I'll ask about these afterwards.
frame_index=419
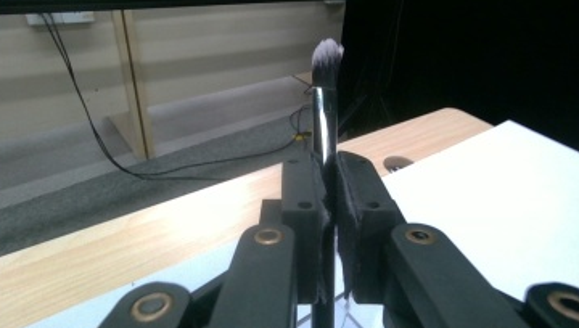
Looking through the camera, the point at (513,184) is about 17 inches away.
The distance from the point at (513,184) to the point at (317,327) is 17 inches.
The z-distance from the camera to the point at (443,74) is 48 inches.
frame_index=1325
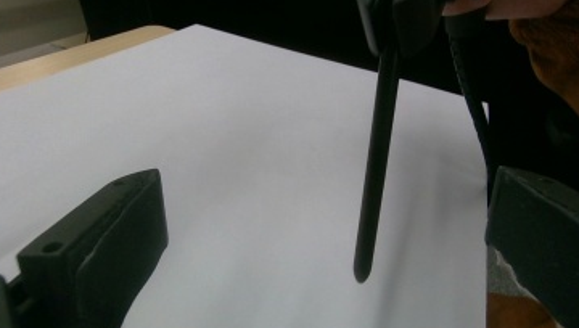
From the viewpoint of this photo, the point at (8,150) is 12 inches away.
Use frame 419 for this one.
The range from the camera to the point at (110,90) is 48 inches.
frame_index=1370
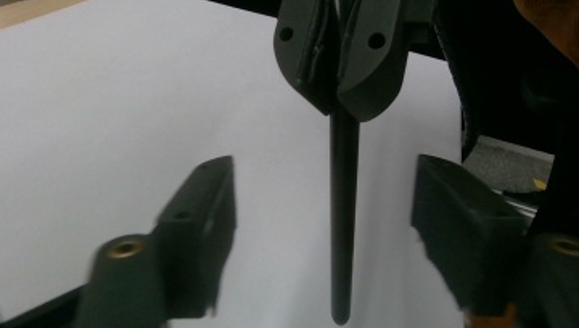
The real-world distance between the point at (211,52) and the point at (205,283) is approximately 14 inches.
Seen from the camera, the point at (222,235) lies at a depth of 3 inches.
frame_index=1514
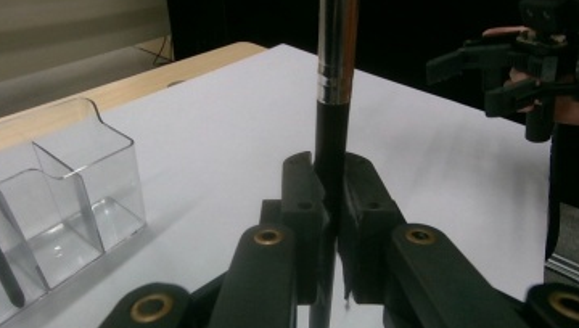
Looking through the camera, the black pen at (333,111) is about 3 inches away.
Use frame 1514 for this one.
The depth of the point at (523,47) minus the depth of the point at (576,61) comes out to 2 inches.
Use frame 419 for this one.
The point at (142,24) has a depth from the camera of 47 inches.
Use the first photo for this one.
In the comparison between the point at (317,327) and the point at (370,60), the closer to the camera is the point at (317,327).
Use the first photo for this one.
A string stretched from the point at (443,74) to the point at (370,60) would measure 11 inches.
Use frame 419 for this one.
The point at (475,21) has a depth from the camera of 42 inches.
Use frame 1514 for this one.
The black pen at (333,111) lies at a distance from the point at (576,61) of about 12 inches.
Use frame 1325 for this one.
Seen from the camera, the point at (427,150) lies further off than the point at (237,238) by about 5 inches.
